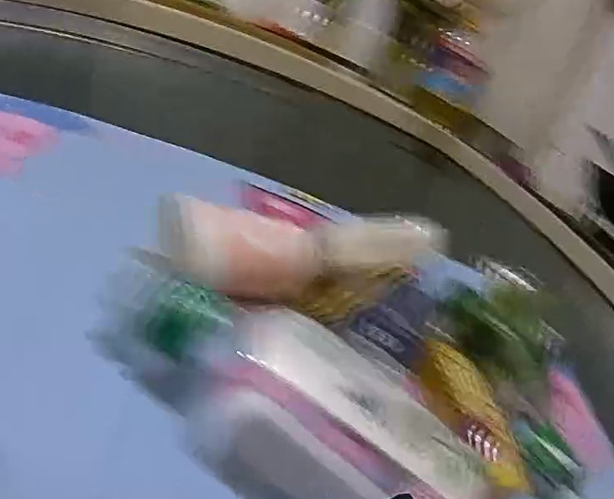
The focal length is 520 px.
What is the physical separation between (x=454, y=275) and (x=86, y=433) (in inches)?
19.70

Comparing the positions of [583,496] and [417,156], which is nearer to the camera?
[583,496]

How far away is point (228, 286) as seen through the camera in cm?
30.4

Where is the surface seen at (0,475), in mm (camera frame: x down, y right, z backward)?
(83, -112, -153)

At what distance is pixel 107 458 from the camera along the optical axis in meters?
0.187

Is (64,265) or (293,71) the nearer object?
(64,265)

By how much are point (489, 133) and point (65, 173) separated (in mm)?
1248

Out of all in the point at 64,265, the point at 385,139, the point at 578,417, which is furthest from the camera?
the point at 385,139

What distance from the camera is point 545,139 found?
1.433 meters

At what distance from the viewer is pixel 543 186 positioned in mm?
1448

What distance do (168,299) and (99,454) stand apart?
0.075 meters

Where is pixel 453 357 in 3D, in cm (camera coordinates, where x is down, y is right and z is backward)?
(7.4, 11.1, -36.7)

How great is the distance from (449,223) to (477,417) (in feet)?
2.629

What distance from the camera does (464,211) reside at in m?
1.055

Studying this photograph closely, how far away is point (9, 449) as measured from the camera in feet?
0.541

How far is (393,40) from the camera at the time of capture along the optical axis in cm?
138.8

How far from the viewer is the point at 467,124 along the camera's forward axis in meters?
1.382

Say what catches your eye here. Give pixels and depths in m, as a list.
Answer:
- blue bedsheet [21,415]: 0.180 m
- pink pack [246,247]: 0.309 m
- white box [372,398]: 0.208 m
- grey padded rail [254,62]: 0.807 m
